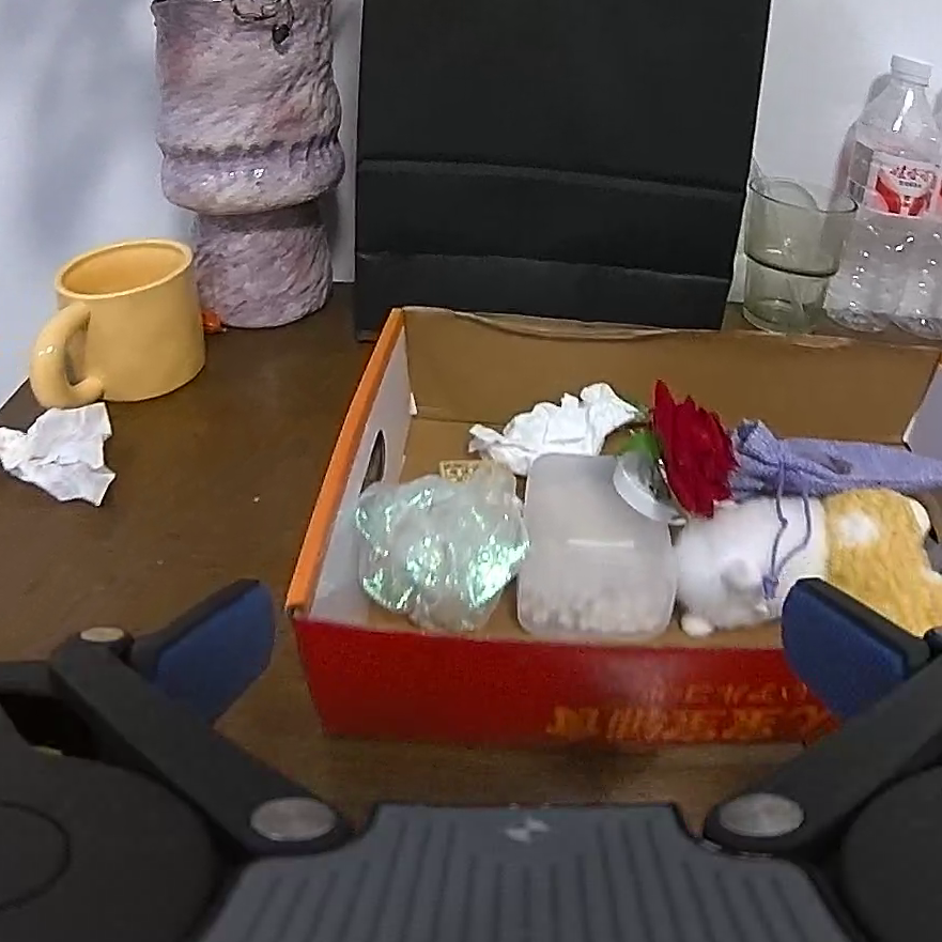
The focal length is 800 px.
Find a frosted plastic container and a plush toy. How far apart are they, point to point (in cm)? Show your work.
Frosted plastic container: pixel (601, 568), depth ≈ 31.0 cm
Plush toy: pixel (738, 558), depth ≈ 30.8 cm
Offset in the image plane ≈ 5.5 cm
Depth offset = 31.0 - 30.8 = 0.2 cm
Straight-line distance = √(offset in the image plane² + depth offset²) = √(5.5² + 0.2²) = 5.5 cm
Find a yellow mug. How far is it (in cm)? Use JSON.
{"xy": [126, 326], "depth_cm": 43.3}
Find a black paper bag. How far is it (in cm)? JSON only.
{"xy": [560, 46], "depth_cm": 45.2}
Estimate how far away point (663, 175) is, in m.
0.485
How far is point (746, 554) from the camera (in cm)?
30.8
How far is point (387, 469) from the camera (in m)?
0.386
